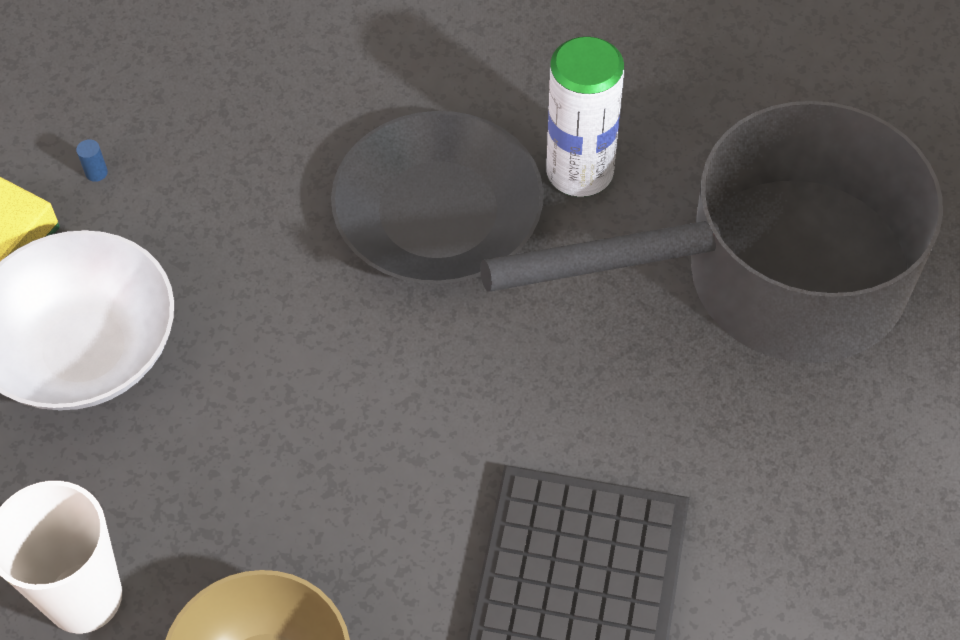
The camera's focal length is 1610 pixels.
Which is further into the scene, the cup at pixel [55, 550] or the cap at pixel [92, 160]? the cap
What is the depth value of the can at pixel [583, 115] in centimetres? approx. 116.7 centimetres
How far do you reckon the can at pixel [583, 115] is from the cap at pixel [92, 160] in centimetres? approx. 38.5 centimetres
